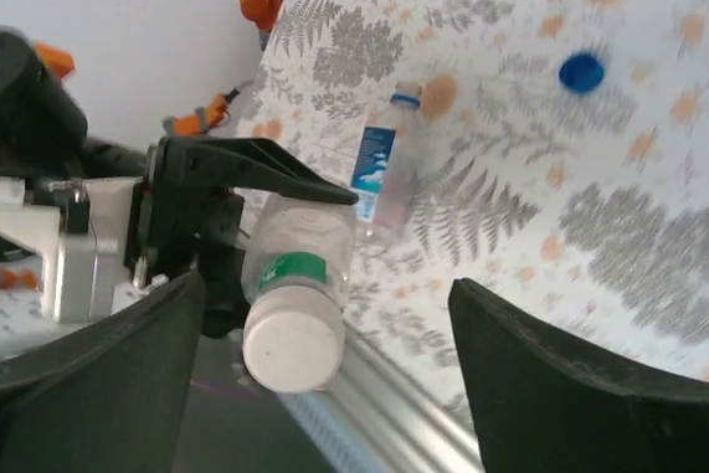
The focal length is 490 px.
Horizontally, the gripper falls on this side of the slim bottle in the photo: left
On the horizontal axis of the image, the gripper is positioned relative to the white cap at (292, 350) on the right.
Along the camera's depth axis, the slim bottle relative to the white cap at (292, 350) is farther.
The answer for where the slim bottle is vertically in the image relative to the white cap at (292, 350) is up.
